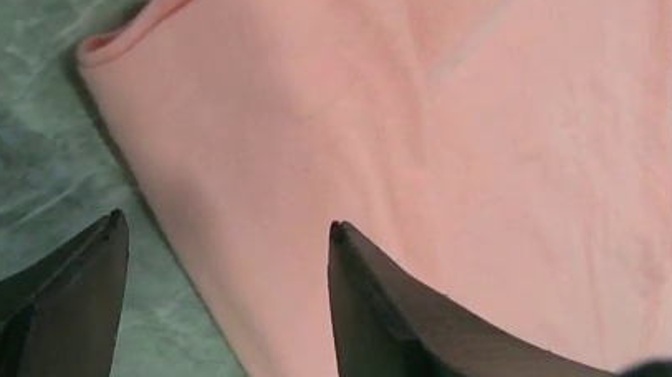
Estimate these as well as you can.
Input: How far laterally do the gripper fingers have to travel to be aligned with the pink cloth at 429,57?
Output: Just about 7.6 cm right.
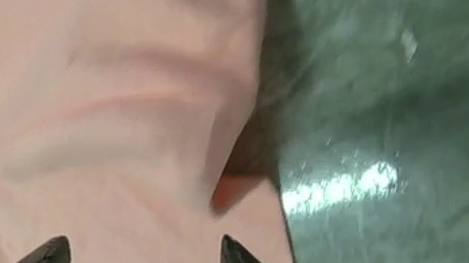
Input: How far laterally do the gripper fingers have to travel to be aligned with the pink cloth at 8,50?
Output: Just about 6.6 cm left.
